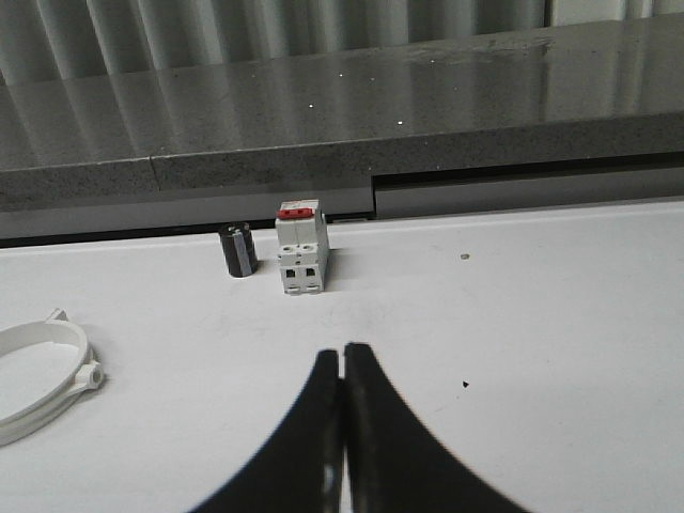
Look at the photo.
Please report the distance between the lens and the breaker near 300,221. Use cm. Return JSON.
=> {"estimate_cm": 45.1}
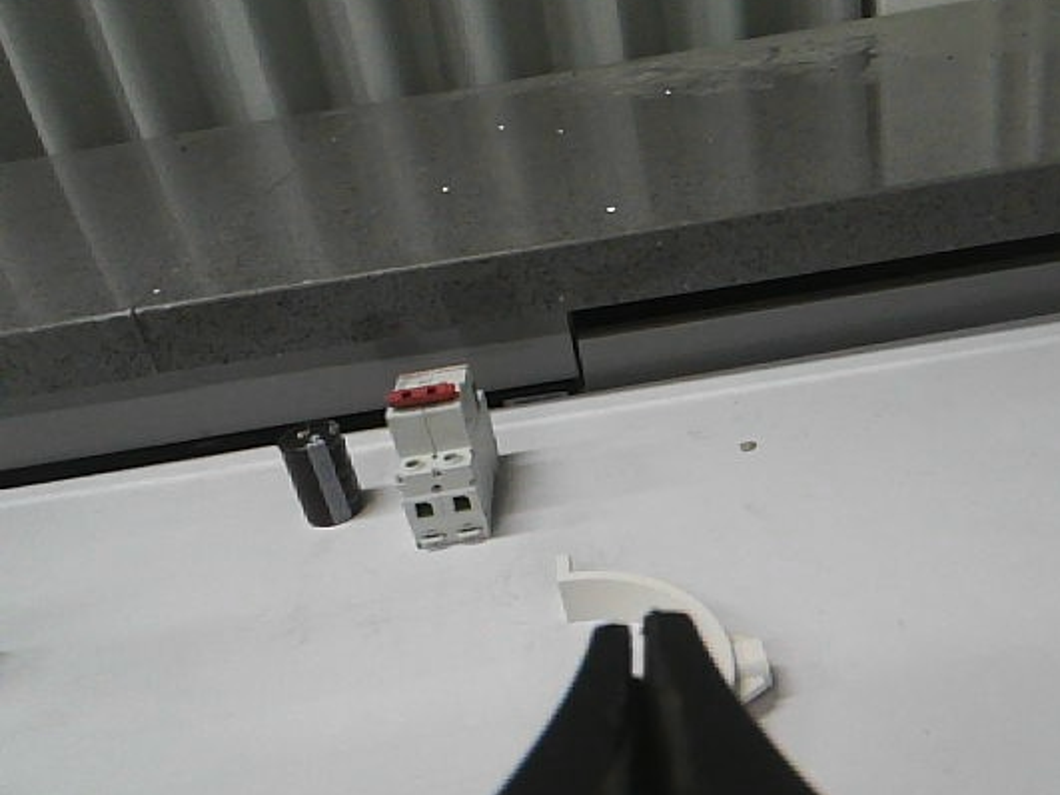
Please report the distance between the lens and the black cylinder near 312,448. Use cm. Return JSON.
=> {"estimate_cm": 47.5}
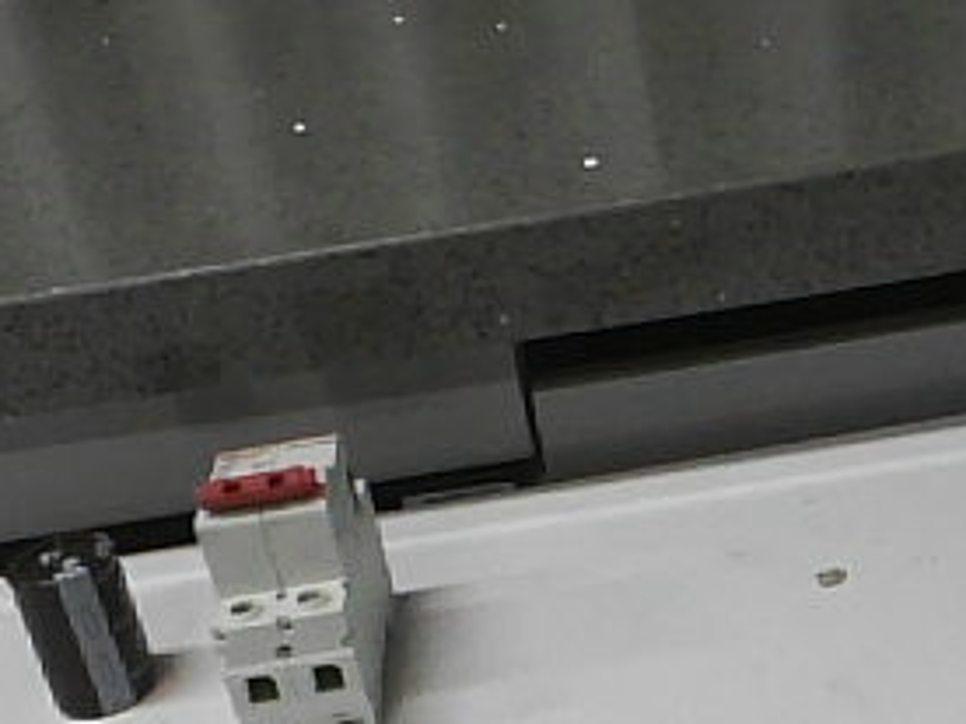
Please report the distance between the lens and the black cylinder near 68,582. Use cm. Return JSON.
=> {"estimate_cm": 47.5}
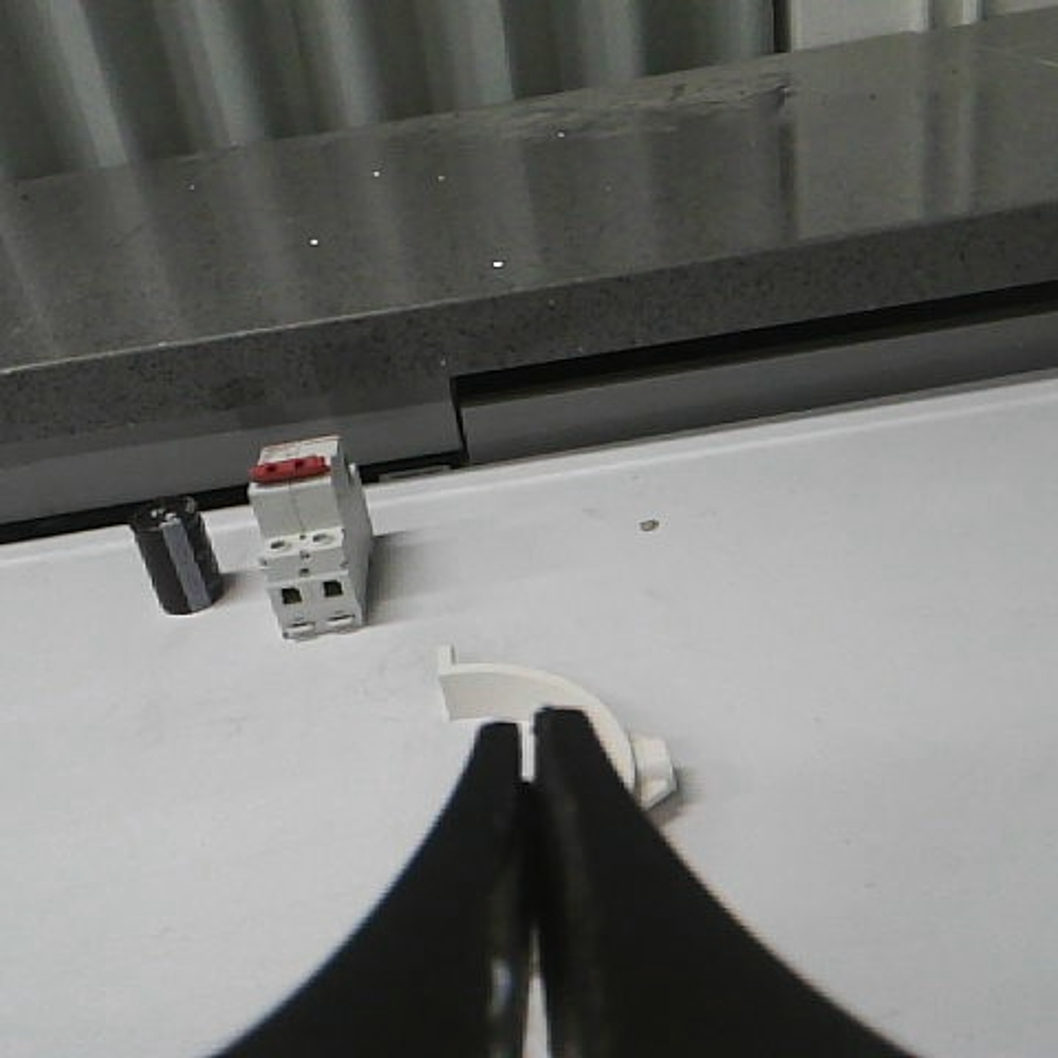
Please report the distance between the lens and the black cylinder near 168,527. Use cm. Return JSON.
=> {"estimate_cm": 47.5}
